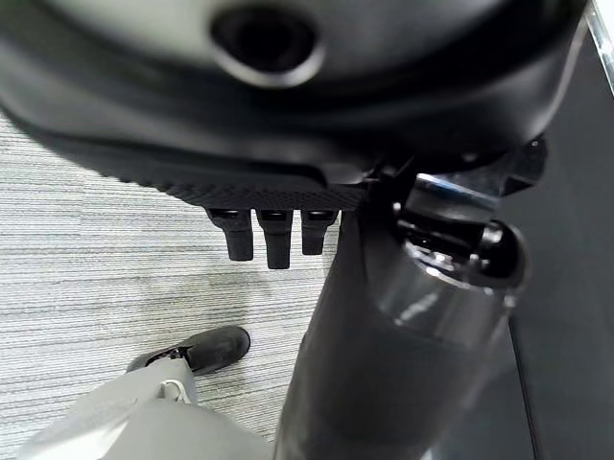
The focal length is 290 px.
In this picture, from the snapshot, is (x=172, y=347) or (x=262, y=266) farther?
(x=262, y=266)

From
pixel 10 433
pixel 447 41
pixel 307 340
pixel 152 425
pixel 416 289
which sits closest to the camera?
pixel 447 41

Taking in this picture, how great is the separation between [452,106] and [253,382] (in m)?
0.61

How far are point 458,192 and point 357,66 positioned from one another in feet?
0.12

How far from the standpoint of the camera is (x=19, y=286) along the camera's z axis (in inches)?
18.31

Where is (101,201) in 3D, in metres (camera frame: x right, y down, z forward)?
(-0.388, -0.070, 0.514)

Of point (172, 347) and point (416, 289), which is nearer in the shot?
point (416, 289)

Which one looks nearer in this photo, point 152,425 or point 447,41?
point 447,41

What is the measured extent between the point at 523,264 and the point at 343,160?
50 millimetres

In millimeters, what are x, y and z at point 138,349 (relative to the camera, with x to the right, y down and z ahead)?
(-318, 189, 507)

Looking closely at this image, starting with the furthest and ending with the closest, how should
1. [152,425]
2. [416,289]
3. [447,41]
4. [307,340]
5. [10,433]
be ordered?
[10,433], [152,425], [307,340], [416,289], [447,41]

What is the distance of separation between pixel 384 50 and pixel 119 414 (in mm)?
280

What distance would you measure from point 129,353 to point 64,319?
4.57 inches

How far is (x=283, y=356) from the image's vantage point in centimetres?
58.7

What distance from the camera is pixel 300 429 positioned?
0.341ft

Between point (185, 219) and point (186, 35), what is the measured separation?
565 mm

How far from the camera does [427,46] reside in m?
0.04

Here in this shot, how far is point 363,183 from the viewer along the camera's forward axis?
0.07 meters

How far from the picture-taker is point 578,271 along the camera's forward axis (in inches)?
18.43

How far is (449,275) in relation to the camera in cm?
6.4

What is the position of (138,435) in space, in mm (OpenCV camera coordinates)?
(-114, 121, 181)

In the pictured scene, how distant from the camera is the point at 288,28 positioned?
0.04 meters

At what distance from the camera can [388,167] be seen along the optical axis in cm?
6.3
